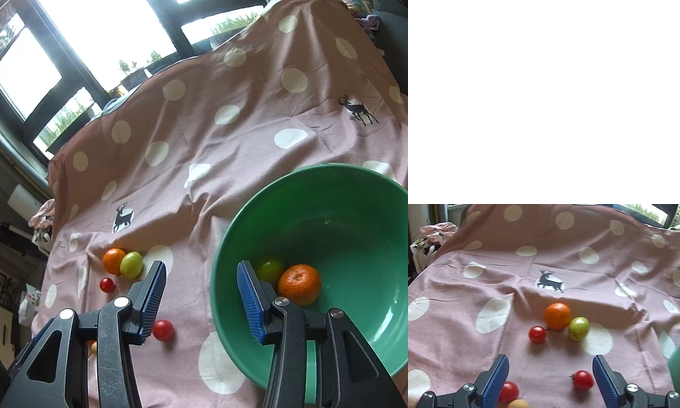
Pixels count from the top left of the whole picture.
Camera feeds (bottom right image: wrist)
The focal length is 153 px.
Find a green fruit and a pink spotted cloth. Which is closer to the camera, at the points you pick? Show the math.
Green fruit: at (578, 328), depth: about 23.3 cm
Pink spotted cloth: at (435, 345), depth: about 19.1 cm
Comparison: 19.1 < 23.3
Answer: pink spotted cloth
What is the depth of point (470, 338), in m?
0.20
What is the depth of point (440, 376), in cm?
16.3
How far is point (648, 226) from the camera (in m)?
0.46
